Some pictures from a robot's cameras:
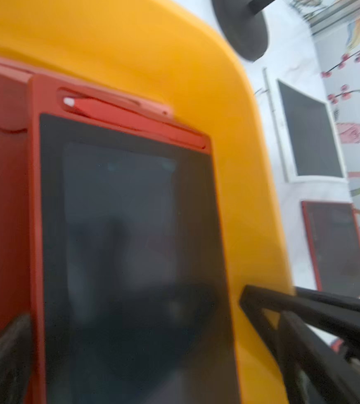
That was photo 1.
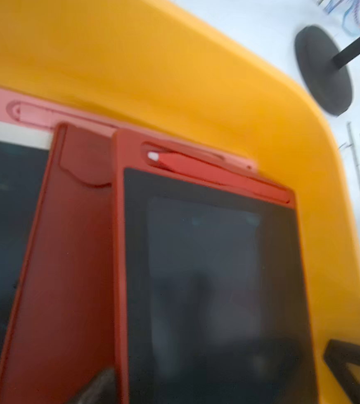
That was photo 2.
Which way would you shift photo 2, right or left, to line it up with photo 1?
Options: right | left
left
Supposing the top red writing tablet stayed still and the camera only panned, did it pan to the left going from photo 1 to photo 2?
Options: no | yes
yes
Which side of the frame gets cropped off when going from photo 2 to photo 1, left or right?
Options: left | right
left
